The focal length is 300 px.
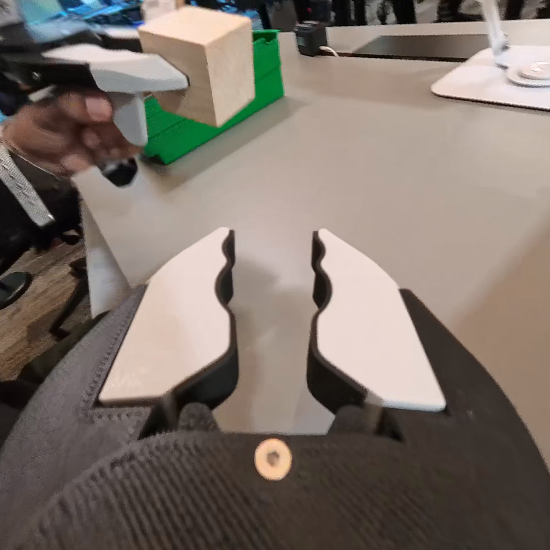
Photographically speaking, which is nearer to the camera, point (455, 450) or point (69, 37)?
point (455, 450)

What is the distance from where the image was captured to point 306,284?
0.266 meters

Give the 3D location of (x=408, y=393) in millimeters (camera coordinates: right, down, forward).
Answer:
(29, 25, 68)

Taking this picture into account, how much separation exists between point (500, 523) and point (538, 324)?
0.203 meters

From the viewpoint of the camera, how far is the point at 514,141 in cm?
30.8

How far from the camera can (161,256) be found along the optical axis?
343mm

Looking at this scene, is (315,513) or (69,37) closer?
(315,513)

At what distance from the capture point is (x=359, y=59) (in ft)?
1.858

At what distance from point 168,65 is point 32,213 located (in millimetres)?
214

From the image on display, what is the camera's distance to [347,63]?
574mm

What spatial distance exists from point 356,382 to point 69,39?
28.5 cm

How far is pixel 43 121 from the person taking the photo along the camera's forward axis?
0.221 meters

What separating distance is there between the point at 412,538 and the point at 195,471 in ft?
0.108

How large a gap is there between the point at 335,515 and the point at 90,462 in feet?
0.137

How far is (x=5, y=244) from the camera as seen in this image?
0.314 m

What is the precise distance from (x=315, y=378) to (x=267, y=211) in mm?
284

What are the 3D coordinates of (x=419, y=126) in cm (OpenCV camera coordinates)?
(18.4, -19.1, 37.2)

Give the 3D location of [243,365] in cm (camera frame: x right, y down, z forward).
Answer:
(-2.4, 6.6, 23.5)

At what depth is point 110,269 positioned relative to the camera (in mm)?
464

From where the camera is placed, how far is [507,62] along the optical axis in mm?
395
